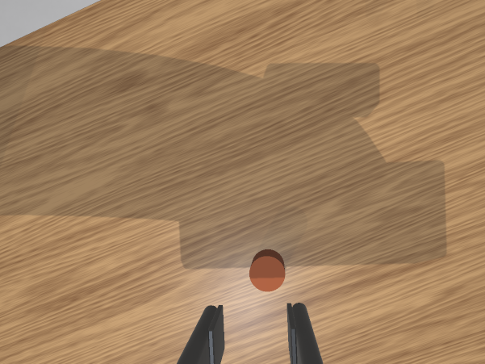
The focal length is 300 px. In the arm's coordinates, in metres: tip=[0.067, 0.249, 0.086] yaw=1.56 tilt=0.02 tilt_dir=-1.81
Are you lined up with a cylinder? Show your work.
Cylinder: at (267, 270)
Where the gripper would land: (264, 264)
Gap right in the picture ~ 0.003 m
Gap up in the picture ~ -0.006 m
Picture right, in the arm's axes = (cos(yaw), sin(yaw)) = (cos(1.56), sin(1.56)) = (0.011, 1.000)
Picture up, in the arm's axes = (-sin(yaw), cos(yaw)) = (-1.000, 0.011)
Move = gap right * picture right + gap up * picture up = 0.003 * (0.011, 1.000) + (-0.006) * (-1.000, 0.011) = (0.006, 0.003) m
Goal = tip + move = (0.067, 0.249) + (0.006, 0.003) = (0.073, 0.252) m
Distance to move = sqrt(0.006**2 + 0.003**2) = 0.007 m
Lined up (within 0.02 m)? 0.007 < 0.02, so yes
